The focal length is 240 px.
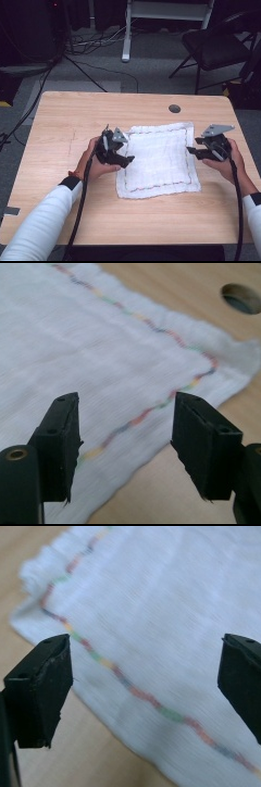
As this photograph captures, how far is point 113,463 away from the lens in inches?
6.29

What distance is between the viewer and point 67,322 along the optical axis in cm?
21.0

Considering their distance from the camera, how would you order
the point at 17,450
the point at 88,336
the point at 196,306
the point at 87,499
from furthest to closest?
the point at 196,306 > the point at 88,336 > the point at 87,499 > the point at 17,450

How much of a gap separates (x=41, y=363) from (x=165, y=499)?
0.13m

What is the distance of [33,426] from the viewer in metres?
0.16

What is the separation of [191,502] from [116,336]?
14.4cm

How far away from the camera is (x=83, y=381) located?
18.4 cm

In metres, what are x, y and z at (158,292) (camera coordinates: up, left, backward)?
(0.107, -0.028, -0.256)

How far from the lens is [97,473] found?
15.4cm

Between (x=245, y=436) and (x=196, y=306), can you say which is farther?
(x=196, y=306)

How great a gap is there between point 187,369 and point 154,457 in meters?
0.09

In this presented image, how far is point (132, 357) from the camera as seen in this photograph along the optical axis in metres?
0.21

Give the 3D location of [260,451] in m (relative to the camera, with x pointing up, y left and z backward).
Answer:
(-0.017, -0.037, -0.072)

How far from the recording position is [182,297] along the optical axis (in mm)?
261

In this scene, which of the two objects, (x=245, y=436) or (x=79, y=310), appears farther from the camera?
(x=79, y=310)

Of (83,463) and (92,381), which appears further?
(92,381)

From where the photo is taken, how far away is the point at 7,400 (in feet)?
0.53

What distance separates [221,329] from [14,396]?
204 millimetres

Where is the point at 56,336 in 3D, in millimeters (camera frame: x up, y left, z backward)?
(49, 63, -200)

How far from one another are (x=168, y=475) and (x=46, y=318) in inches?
6.42

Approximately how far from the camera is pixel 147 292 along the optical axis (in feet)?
0.83

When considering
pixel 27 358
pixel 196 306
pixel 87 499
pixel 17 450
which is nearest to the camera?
pixel 17 450
